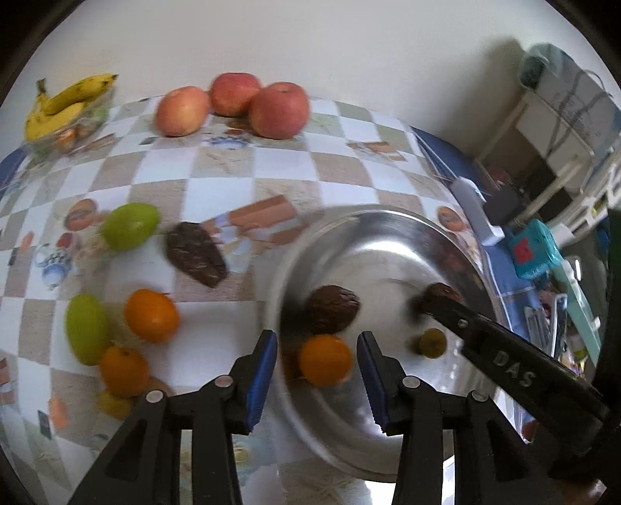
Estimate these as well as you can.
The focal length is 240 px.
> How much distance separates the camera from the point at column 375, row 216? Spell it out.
two hundred five millimetres
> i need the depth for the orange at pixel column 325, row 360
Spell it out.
one hundred forty millimetres
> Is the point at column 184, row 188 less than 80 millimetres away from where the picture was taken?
no
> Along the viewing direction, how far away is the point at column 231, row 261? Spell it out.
one hundred eighty-two millimetres
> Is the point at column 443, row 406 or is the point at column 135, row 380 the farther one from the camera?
the point at column 135, row 380
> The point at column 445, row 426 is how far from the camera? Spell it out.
sixty-one millimetres
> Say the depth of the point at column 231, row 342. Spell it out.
one hundred fifty-six millimetres
